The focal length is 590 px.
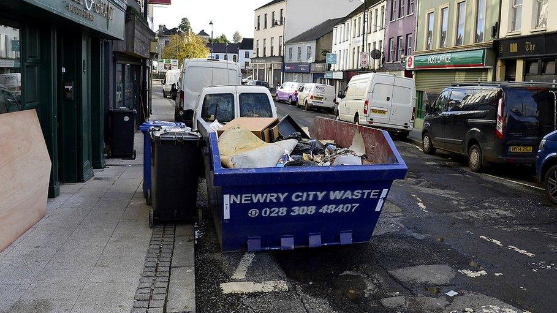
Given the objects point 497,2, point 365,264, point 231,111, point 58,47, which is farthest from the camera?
point 497,2

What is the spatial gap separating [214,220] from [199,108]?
5413 mm

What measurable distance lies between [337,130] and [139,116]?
16.5 m

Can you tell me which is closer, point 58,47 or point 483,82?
point 58,47

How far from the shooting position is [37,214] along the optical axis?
7.51 metres

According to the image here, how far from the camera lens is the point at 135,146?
1652 centimetres

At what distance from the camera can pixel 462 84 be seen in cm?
1596

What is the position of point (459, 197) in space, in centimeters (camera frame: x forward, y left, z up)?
(1077, -331, -75)

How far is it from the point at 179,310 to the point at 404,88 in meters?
18.6

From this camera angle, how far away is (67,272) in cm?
581

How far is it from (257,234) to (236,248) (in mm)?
316

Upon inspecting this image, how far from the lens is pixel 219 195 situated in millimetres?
6352

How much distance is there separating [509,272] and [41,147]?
19.1 feet

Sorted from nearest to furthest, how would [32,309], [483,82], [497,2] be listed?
[32,309] < [483,82] < [497,2]

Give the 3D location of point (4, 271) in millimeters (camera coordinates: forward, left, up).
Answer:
(5792, 2683, -1128)

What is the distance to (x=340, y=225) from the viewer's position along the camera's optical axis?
6.71 m

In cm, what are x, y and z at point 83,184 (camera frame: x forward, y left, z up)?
(1036, 343, -48)

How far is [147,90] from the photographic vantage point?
1040 inches

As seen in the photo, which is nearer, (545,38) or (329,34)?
(545,38)

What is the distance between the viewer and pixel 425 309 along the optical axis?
5.36 metres

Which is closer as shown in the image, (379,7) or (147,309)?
(147,309)

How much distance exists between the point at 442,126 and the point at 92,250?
12046 millimetres

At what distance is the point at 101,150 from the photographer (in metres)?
12.2
